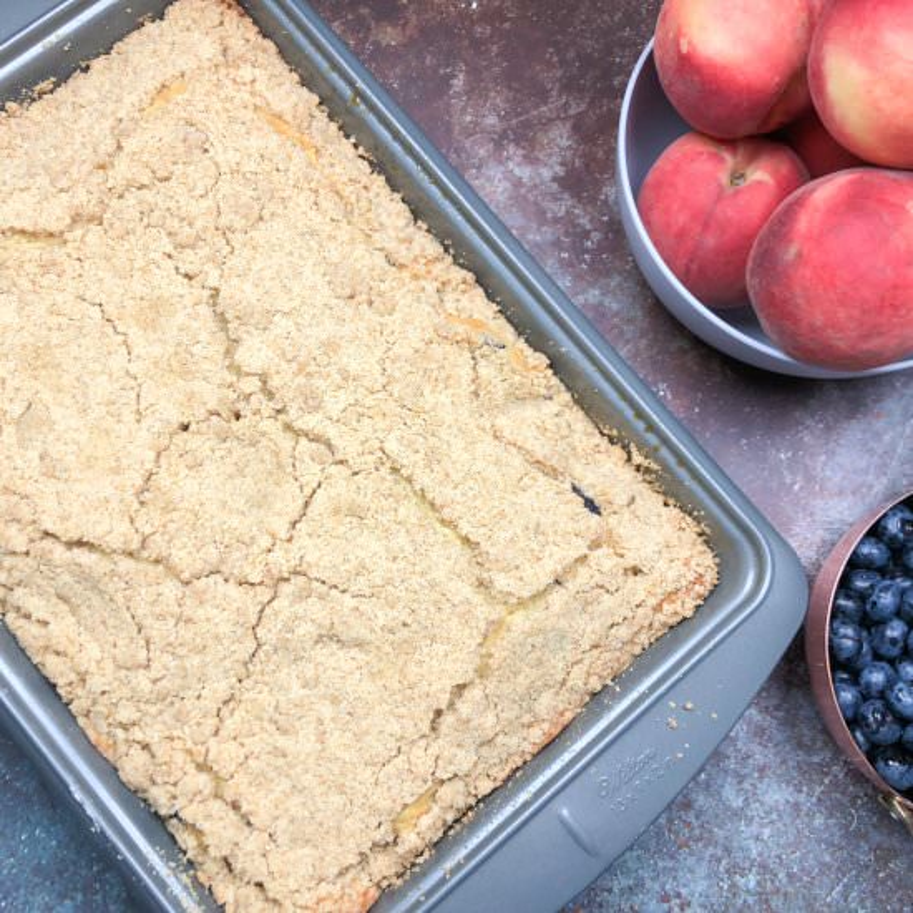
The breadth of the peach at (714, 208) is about 6 cm.
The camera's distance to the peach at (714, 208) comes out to 66 cm.
